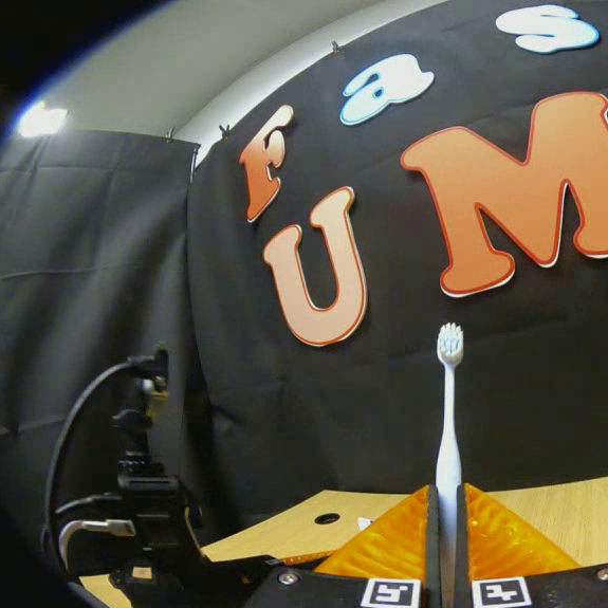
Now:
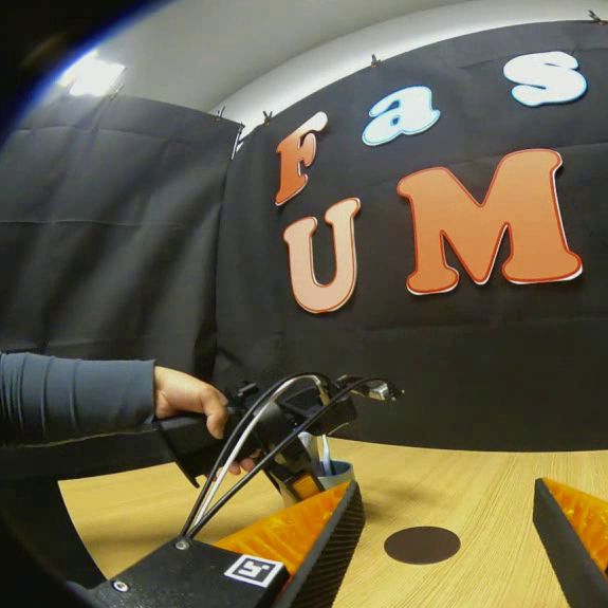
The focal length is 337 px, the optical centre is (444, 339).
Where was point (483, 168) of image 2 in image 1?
[512, 121]
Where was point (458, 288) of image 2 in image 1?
[516, 277]
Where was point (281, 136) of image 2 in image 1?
[243, 145]
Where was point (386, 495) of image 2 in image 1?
hidden
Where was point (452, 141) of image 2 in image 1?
[459, 99]
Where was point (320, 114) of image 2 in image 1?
[284, 108]
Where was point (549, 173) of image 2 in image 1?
[600, 116]
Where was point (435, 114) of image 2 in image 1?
[427, 76]
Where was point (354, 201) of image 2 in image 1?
[345, 191]
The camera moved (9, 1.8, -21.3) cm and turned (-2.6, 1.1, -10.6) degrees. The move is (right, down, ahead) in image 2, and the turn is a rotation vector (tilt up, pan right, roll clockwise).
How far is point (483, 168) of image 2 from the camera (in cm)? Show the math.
Match in image 1: (512, 121)
Lens distortion: too large to triangulate
Estimated depth ≈ 63.3 cm
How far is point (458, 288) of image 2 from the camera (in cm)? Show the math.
Match in image 1: (516, 277)
Lens distortion: too large to triangulate
Estimated depth ≈ 69.2 cm
